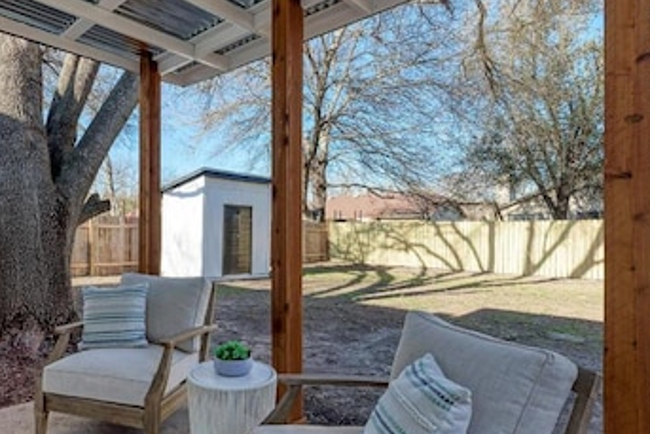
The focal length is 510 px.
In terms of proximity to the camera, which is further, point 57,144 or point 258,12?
point 57,144

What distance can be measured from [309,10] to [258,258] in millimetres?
9792

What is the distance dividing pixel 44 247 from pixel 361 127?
38.7 ft

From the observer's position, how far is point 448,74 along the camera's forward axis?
13615 millimetres

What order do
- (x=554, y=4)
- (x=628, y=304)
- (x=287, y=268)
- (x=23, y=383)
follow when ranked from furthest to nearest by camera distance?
(x=554, y=4) → (x=23, y=383) → (x=287, y=268) → (x=628, y=304)

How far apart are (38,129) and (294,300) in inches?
138

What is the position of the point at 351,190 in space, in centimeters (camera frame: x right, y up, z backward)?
(74, 88, -1740)

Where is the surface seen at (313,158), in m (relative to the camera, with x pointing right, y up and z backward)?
(-0.46, 1.82, -16.05)

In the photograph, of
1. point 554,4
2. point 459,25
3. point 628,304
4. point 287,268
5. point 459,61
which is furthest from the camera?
point 459,61

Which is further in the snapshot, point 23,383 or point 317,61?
point 317,61

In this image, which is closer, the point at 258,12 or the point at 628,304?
the point at 628,304

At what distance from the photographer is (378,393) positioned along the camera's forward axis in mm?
4145

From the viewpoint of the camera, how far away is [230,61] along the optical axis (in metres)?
4.07

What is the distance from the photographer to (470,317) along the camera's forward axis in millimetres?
7592

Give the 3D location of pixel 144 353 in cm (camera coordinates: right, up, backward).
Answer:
(-110, -83, -296)

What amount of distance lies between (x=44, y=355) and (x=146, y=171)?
198 cm

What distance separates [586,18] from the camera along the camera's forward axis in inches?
451

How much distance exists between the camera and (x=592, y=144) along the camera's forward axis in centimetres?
1430

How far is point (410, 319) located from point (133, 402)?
1.52 meters

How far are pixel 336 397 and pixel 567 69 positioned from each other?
1221 cm

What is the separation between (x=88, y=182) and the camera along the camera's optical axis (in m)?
5.18

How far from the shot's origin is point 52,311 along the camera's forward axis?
4.69m

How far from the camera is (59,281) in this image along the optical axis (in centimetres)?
484
